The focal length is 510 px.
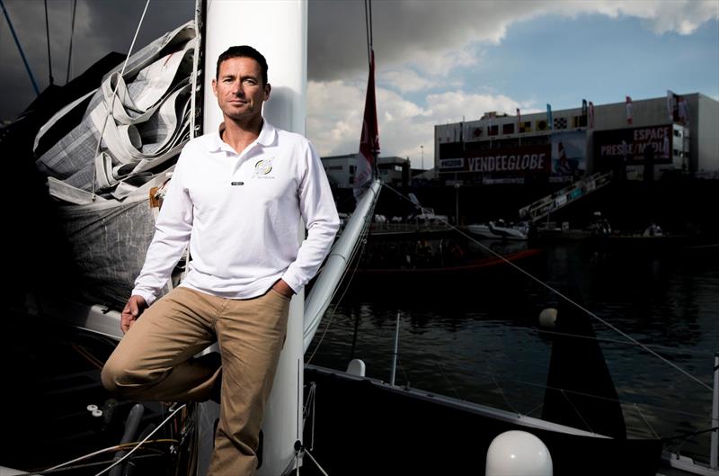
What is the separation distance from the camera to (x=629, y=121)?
153 ft

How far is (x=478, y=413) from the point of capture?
12.0 feet

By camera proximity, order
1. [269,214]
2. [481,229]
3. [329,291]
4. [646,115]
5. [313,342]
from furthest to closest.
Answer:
1. [646,115]
2. [481,229]
3. [313,342]
4. [329,291]
5. [269,214]

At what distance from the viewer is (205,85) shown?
6.76 feet

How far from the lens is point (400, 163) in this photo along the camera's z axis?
232ft

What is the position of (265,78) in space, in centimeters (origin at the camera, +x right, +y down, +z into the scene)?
(-32, -55, 176)

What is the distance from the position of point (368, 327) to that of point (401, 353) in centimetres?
279

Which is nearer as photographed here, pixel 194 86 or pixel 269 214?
pixel 269 214

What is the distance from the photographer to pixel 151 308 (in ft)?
5.51

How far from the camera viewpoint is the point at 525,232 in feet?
122

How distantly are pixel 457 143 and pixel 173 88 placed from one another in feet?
186

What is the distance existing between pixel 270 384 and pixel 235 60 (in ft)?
3.57

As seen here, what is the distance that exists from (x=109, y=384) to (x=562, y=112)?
56.4 m

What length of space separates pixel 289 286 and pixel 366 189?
392cm

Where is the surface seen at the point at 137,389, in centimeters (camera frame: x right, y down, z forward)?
(-70, 47, 160)

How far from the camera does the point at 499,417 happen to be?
3609 mm

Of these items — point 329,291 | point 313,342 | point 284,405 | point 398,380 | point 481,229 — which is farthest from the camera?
point 481,229

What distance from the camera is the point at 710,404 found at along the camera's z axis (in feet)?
27.3

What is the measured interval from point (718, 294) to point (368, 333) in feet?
45.5

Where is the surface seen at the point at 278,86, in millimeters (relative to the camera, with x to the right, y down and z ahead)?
(-323, -599, 2029)

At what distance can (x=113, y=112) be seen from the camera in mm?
2082

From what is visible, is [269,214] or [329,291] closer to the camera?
[269,214]

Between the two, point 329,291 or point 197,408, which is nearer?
point 197,408
